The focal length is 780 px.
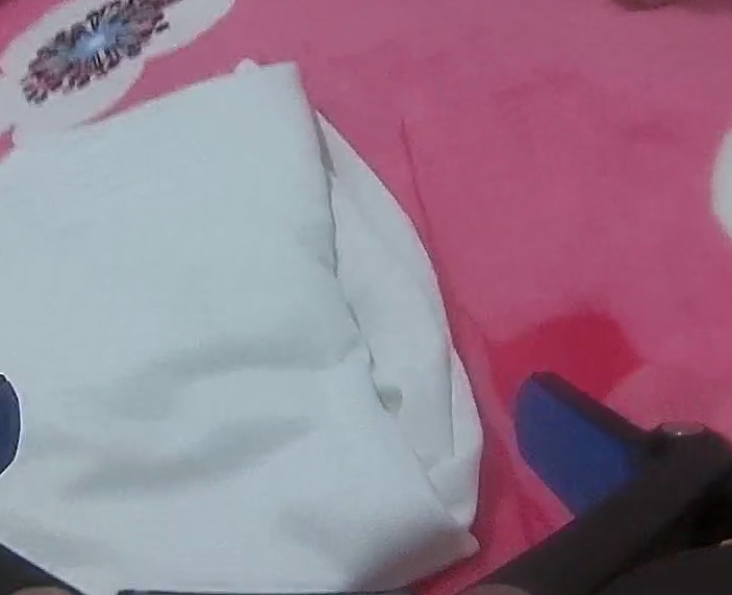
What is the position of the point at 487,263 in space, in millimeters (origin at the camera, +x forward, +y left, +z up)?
(273, -43, 12)

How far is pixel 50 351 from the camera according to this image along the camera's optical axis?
0.854ft

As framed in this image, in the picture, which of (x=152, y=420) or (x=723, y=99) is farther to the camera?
(x=723, y=99)

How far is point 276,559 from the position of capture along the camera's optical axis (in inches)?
7.68

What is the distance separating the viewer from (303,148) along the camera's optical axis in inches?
11.98

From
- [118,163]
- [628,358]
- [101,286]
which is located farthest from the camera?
[118,163]

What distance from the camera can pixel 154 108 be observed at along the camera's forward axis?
0.35 m

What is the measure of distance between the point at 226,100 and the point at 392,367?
17.5 centimetres

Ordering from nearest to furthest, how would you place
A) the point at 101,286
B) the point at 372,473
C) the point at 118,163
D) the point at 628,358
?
the point at 372,473 < the point at 628,358 < the point at 101,286 < the point at 118,163

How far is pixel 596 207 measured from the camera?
273 mm

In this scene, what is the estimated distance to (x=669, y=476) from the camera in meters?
0.08

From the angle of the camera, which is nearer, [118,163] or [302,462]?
[302,462]

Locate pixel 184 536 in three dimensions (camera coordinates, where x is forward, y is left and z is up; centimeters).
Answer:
(20.7, 4.9, -6.8)

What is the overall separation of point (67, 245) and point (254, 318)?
0.11 metres

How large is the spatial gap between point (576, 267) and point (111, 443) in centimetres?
16.1

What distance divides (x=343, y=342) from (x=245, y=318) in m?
0.03

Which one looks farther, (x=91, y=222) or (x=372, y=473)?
(x=91, y=222)

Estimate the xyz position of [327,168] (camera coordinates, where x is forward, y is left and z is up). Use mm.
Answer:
(302, 15, 51)

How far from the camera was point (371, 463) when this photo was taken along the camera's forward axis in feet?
0.65

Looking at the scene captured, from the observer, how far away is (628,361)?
8.91 inches

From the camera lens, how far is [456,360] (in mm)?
227

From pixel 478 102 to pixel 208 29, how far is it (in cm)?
23.2

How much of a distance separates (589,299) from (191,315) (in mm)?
131
